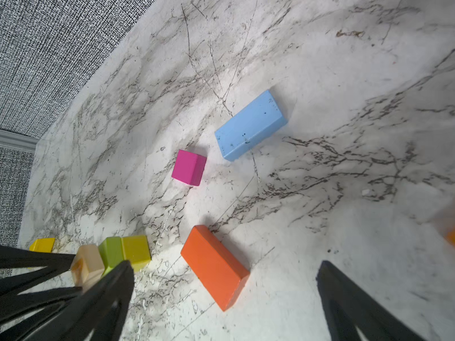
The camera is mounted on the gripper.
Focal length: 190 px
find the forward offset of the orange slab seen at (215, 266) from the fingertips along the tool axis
4.0 centimetres

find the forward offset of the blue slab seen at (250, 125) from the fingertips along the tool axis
9.4 centimetres

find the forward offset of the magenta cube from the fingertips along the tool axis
10.8 centimetres

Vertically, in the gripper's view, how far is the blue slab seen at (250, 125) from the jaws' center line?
Up by 4.3 centimetres

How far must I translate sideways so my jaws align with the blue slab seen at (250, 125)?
Right by 2.2 centimetres

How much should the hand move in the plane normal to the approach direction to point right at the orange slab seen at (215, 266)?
Left by 0.8 centimetres, then down by 4.9 centimetres

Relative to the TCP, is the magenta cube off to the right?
No

